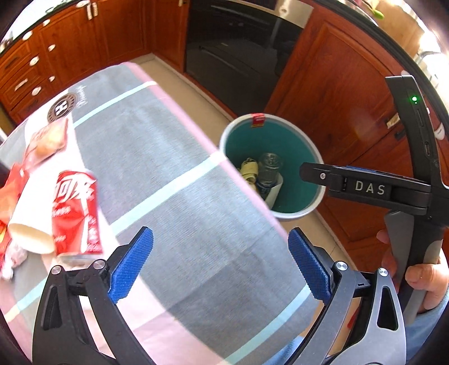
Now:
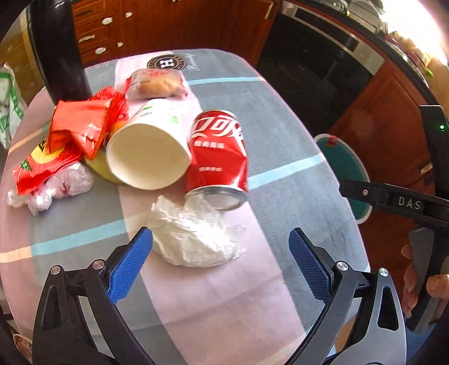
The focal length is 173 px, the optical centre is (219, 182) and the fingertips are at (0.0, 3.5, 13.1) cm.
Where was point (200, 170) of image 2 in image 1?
[55, 241]
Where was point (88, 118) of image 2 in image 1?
[6, 204]
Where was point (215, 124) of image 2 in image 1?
[61, 190]
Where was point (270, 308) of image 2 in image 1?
[169, 340]
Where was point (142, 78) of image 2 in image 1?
[32, 145]
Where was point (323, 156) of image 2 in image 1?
[223, 155]
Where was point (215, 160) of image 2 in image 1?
[62, 228]
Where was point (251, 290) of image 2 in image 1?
[143, 326]
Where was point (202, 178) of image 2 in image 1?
[56, 248]
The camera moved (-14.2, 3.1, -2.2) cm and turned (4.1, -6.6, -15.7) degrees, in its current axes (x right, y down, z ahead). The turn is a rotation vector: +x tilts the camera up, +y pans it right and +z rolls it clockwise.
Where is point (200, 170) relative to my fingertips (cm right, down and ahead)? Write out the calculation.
Same point in image 1: (55, 241)
Lens distortion: too large to triangulate
Depth by eye ≈ 14.0 cm
Right of the camera = (x - centre x) · depth / focal length = (200 - 219) · 14.0 / 173 = -1.5 cm
Down from the camera = (y - centre y) · depth / focal length = (170 - 182) · 14.0 / 173 = -1.0 cm
Offset = (right, down, depth) - fingertips = (-1.5, -1.0, 14.0) - (0.0, 3.5, 13.1) = (-1.5, -4.5, 0.9) cm
Between the fingers? no
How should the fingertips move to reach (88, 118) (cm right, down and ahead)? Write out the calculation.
Same point in image 1: (6, 204)
Lens distortion: too large to triangulate
Depth by eye ≈ 15.3 cm
Right of the camera ≈ -15.8 cm
Down from the camera ≈ -7.6 cm
Offset = (right, down, depth) - fingertips = (-15.8, -7.6, 15.3) - (0.0, 3.5, 13.1) = (-15.8, -11.1, 2.2) cm
Between the fingers? no
